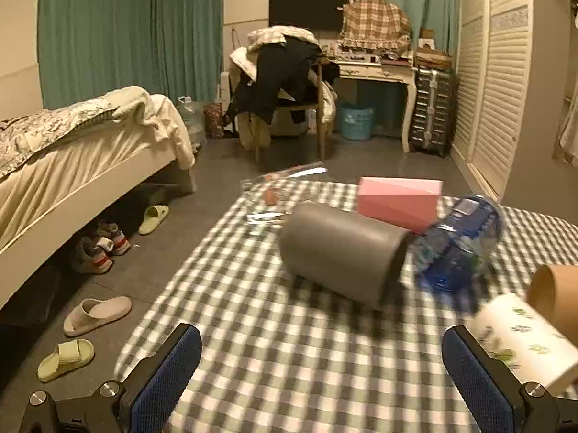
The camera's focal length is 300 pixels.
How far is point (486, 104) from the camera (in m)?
1.498
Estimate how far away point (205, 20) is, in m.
2.294
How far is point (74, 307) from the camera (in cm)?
82.8
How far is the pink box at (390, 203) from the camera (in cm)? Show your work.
Real size ≈ 9.5 cm
Edges: (356, 201), (437, 206)
Size in the image = √((437 - 356)² + (206 - 201)²) = 81 px
Depth = focal length × real size / size in the image = 300 × 9.5 / 81 = 35.2 cm
